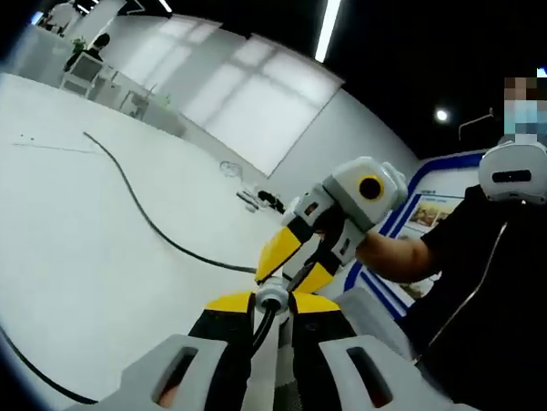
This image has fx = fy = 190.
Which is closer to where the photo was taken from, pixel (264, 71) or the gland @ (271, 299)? The gland @ (271, 299)
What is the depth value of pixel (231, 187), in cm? 125.1 cm
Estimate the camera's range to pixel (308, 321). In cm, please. 7.6 cm
